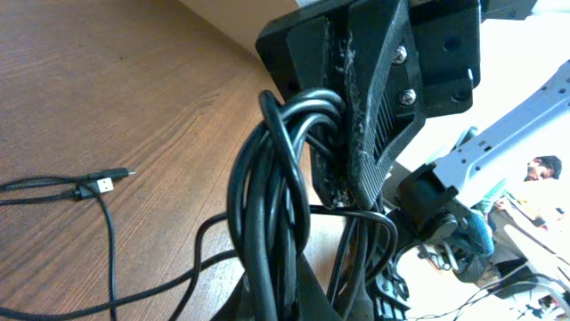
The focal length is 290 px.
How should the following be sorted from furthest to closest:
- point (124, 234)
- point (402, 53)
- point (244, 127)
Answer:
point (244, 127) → point (124, 234) → point (402, 53)

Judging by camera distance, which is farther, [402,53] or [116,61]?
[116,61]

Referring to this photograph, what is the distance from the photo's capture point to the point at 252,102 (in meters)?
0.619

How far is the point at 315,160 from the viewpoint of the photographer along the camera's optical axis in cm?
9.7

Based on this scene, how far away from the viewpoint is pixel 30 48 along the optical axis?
343 mm

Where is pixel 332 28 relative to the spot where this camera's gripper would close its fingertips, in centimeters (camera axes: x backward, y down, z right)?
(-2.2, -8.8, 2.0)

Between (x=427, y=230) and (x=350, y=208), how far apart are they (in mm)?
346

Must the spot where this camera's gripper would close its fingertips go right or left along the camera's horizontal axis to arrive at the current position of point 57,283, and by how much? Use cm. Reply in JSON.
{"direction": "left", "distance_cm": 16.1}

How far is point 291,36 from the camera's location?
0.406 feet

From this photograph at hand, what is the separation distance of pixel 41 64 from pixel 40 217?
213mm

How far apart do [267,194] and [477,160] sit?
379 mm

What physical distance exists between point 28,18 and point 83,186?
0.939 ft

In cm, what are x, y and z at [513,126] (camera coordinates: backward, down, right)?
(-34.3, -4.2, 27.3)

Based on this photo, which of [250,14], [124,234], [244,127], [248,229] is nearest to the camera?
[248,229]

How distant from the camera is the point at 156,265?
0.255 m

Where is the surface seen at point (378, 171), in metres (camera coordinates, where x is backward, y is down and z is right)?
(-0.107, 0.004, 0.035)

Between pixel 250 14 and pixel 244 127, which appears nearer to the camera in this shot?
pixel 244 127

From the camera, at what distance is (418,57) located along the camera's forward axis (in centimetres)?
13.4

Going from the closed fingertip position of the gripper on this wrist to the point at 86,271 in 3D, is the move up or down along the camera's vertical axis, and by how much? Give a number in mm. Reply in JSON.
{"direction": "down", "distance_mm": 51}

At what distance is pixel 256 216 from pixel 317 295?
0.88 inches

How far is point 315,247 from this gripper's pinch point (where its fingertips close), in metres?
0.327

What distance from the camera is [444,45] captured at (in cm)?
13.2

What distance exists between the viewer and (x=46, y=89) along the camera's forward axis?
31.5 centimetres

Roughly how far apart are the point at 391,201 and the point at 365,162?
402 millimetres

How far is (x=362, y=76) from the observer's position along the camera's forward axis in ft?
0.324

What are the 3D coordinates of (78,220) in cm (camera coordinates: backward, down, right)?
(-24.1, 5.0, -17.4)

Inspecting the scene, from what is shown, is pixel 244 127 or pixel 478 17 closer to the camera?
pixel 478 17
